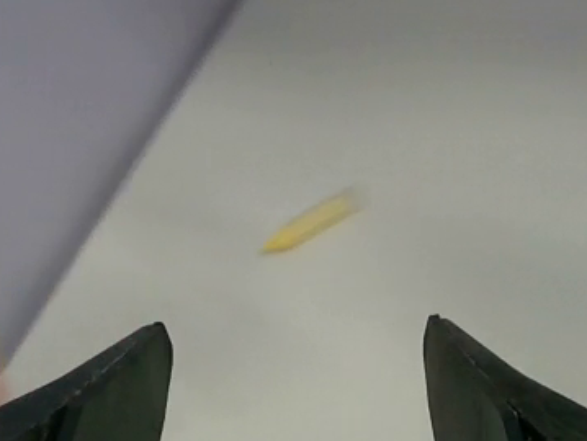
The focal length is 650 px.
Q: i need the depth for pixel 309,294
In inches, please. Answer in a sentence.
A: In camera coordinates, pixel 309,294 has a depth of 21.4 inches.
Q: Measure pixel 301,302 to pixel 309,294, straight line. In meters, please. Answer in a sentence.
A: The distance separating pixel 301,302 and pixel 309,294 is roughly 0.010 meters.
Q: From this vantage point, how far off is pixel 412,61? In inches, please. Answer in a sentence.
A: From the viewpoint of this photo, pixel 412,61 is 24.9 inches away.
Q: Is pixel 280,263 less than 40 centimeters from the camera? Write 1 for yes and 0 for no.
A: 0
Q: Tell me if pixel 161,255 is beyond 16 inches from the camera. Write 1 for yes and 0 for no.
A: 1
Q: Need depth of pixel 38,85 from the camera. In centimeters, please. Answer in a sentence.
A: Pixel 38,85 sits 68.0 centimeters from the camera.
